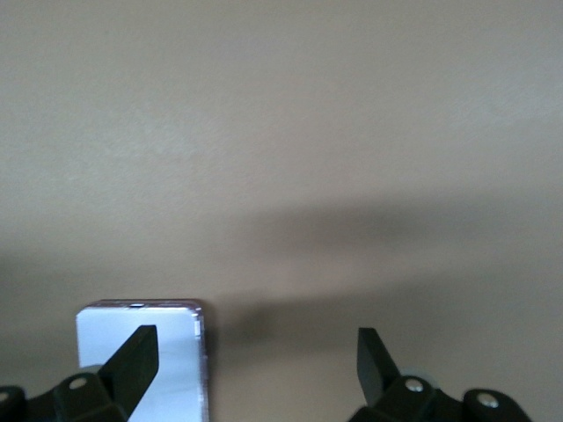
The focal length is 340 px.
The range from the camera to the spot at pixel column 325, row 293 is 22.1 centimeters.
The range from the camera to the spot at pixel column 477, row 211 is 21.8 centimeters.
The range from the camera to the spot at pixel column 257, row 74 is 21.1 centimeters.
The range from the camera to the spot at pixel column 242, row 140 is 21.4 centimeters.
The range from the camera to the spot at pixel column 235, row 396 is 22.6 centimeters.
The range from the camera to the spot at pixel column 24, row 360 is 22.4 centimeters.
